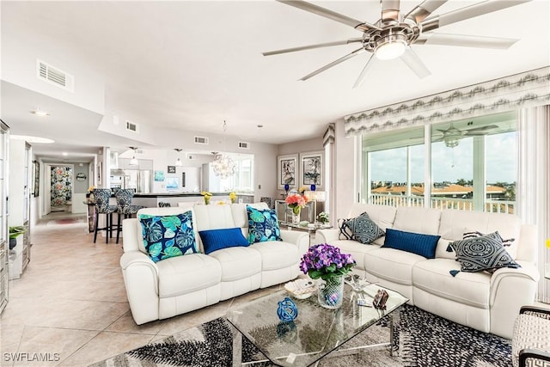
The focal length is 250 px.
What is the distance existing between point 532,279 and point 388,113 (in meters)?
3.08

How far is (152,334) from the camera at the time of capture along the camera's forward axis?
2125 millimetres

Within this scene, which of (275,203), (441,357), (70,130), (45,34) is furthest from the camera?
(275,203)

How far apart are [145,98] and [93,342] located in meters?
3.27

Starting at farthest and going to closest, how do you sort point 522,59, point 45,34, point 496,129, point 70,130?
point 70,130, point 496,129, point 522,59, point 45,34

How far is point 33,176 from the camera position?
27.3ft

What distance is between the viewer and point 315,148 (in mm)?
7172

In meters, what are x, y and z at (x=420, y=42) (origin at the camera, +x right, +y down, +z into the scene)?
(1.03, -1.00, 1.80)

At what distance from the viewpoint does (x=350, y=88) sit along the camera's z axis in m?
3.54

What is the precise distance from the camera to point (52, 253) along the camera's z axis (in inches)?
180

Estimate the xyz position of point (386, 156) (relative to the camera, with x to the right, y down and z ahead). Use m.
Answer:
(2.08, -0.50, 4.76)

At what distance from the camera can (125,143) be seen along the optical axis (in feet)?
18.9

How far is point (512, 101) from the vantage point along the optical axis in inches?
124

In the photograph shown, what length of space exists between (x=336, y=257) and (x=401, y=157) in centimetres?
340

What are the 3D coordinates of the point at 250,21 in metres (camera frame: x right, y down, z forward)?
(-0.20, -1.32, 2.06)

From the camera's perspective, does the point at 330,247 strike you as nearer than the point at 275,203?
Yes

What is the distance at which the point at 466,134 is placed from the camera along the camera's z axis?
12.3 feet

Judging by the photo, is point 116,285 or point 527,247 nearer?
point 527,247

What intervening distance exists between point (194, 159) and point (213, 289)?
845cm

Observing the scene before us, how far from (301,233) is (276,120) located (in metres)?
2.73

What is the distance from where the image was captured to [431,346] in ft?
6.51

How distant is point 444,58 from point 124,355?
3985 millimetres

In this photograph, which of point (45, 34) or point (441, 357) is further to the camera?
point (45, 34)
